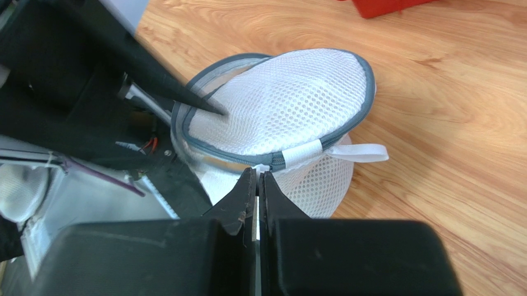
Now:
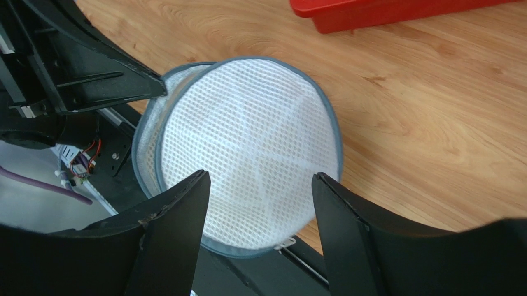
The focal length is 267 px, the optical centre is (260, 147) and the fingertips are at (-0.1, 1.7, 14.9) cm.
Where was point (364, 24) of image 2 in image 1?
[414, 2]
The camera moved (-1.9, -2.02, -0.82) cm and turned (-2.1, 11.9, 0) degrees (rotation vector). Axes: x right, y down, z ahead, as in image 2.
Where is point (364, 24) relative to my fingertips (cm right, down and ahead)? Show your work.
Match in image 1: (414, 2)
Lens distortion: small
Corrected for the turn = (414, 2) rotated by (2.1, -11.9, 0) degrees = (349, 3)
Shift in y = 3 − 24 = -21 px
Pixels from centre = 3 − 147 = -144 px
Depth = (focal length × move down − pixels from centre × move ahead) ÷ shift = (267 × (-2.02) − (-144) × (-0.82)) ÷ (-21) = (-539.34 − 118.08) ÷ (-21) = -657.42 ÷ (-21) = 31.3 cm
Right of the camera ≈ 12.4 cm
Down from the camera ≈ -14.6 cm
From the fingertips = (right, down, depth) − fingertips = (12.4, -14.6, 31.3) − (-0.1, 1.7, 14.9) = (12.5, -16.3, 16.4) cm
Between the fingers? no
